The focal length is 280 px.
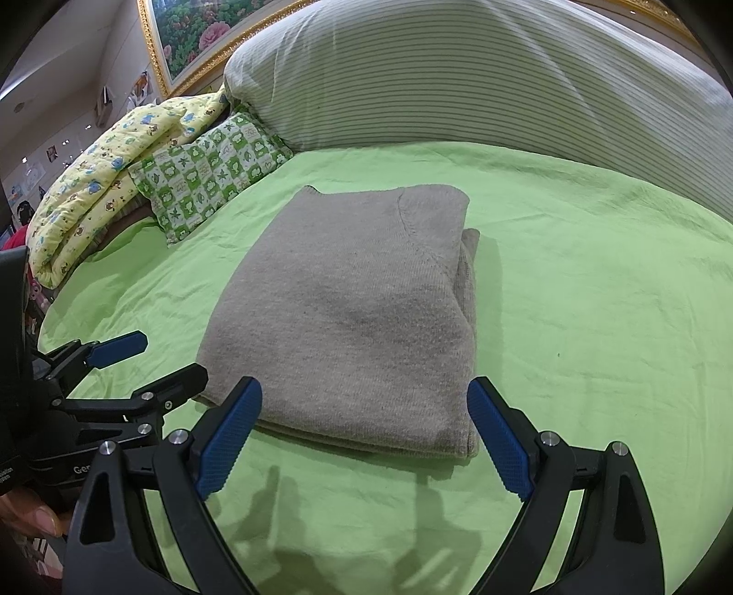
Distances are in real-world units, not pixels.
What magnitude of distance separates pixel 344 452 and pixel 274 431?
0.059 metres

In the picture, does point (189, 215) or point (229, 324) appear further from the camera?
point (189, 215)

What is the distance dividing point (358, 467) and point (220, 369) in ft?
0.423

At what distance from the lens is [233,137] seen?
1.672ft

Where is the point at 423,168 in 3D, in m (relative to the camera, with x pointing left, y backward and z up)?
(-0.093, -0.409, 0.218)

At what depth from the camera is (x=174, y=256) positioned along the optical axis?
390mm

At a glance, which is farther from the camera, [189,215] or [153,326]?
[189,215]

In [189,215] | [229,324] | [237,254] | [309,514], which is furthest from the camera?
[189,215]

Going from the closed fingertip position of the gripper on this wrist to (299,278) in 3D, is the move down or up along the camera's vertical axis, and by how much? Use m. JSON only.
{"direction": "up", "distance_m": 0.056}

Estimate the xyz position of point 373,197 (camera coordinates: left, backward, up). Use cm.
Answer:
(-0.9, -29.1, 11.6)

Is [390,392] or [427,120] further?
[427,120]

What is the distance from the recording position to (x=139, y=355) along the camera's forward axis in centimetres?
23.3

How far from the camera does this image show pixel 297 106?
18.44 inches

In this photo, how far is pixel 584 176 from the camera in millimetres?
305

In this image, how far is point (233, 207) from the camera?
484 millimetres

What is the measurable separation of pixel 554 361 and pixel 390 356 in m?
0.140

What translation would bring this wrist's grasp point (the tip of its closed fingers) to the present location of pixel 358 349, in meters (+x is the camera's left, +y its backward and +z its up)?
(0.005, -0.055, 0.007)

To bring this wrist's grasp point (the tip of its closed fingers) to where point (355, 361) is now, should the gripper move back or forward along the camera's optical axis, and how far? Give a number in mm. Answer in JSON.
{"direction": "forward", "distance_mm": 51}

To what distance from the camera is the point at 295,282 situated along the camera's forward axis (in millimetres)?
214

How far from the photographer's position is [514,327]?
0.220 metres

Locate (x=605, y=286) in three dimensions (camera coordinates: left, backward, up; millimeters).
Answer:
(-255, -218, 19)

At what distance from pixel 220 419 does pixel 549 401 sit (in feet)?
0.690

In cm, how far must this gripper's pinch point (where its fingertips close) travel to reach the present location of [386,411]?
4.0

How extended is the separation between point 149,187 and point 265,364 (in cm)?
53.6

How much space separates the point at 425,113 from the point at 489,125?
10.7 centimetres

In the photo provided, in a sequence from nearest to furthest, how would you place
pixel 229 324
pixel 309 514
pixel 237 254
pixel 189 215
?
pixel 309 514, pixel 229 324, pixel 237 254, pixel 189 215

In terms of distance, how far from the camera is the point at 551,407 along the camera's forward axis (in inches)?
6.56
